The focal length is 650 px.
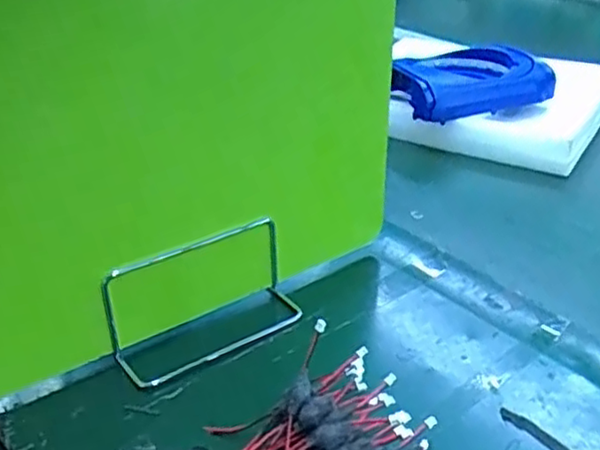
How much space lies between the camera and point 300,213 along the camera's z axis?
0.574 meters

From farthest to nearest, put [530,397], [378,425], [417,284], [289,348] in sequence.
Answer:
[417,284]
[289,348]
[530,397]
[378,425]

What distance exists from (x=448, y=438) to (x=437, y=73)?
19.02 inches

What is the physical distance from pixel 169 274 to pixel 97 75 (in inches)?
12.63

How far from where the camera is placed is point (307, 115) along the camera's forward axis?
0.447m

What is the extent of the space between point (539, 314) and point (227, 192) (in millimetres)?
278

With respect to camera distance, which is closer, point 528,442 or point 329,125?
point 528,442

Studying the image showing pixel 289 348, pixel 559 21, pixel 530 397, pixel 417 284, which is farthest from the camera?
pixel 559 21

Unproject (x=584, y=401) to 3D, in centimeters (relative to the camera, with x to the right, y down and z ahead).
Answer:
(20.0, 12.4, 45.5)

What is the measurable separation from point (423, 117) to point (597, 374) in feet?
1.224

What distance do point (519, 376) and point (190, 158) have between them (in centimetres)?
28.5

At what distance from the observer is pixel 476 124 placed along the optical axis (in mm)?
798

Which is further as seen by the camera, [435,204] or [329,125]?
[435,204]

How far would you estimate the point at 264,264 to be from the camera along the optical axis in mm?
587

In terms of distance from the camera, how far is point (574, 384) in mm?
469

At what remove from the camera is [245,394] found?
0.464 metres

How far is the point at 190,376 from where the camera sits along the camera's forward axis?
0.481m

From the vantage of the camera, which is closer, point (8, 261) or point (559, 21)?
point (8, 261)

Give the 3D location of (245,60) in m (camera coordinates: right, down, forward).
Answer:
(-0.027, -0.080, 0.317)

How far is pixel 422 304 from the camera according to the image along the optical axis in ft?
1.803

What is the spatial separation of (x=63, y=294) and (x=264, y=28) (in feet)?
1.108

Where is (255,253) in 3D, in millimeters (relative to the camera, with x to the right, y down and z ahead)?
(-39, 25, 571)

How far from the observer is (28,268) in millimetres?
495
